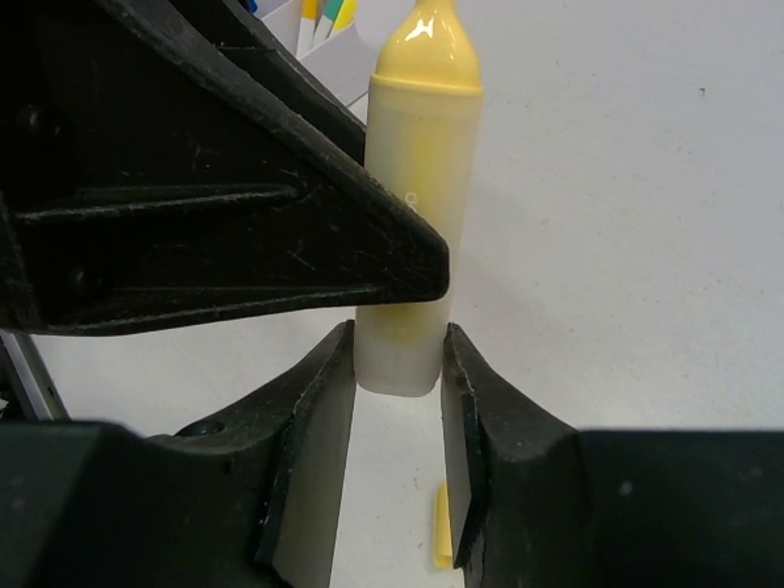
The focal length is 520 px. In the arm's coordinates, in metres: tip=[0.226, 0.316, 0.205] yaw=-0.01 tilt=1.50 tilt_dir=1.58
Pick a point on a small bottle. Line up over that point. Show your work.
Small bottle: pixel (425, 91)
Going straight down, the gripper lands at: (399, 337)
Error right in the picture ≈ 0.023 m
Error up in the picture ≈ 0.016 m
Picture right, in the arm's axes = (cos(yaw), sin(yaw)) = (cos(-0.01), sin(-0.01)) = (1.000, -0.010)
Picture up, in the arm's axes = (-sin(yaw), cos(yaw)) = (0.010, 1.000)
Move = error right · picture right + error up · picture up = 0.023 · (1.000, -0.010) + 0.016 · (0.010, 1.000) = (0.023, 0.016) m
New position = tip + move = (0.226, 0.316) + (0.023, 0.016) = (0.249, 0.332) m
Distance to move = √(0.023² + 0.016²) = 0.028 m
Lined up to begin with (within 0.02 m)? 0.028 ≥ 0.02, so no
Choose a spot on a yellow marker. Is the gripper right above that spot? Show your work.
Yellow marker: pixel (349, 5)
Going straight down, the gripper lands at: (399, 337)
Error right in the picture ≈ -0.079 m
Error up in the picture ≈ 0.377 m
Picture right, in the arm's axes = (cos(yaw), sin(yaw)) = (cos(-0.01), sin(-0.01)) = (1.000, -0.010)
Picture up, in the arm's axes = (-sin(yaw), cos(yaw)) = (0.010, 1.000)
Move = error right · picture right + error up · picture up = -0.079 · (1.000, -0.010) + 0.377 · (0.010, 1.000) = (-0.075, 0.378) m
New position = tip + move = (0.226, 0.316) + (-0.075, 0.378) = (0.151, 0.694) m
Distance to move = √((-0.075)² + 0.378²) = 0.385 m
Lined up (within 0.02 m)? 0.385 ≥ 0.02, so no
